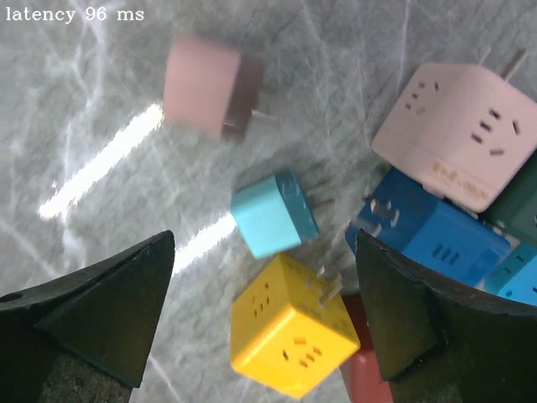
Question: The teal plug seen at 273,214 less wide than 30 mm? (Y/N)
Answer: N

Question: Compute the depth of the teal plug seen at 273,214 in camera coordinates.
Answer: Somewhere near 194 mm.

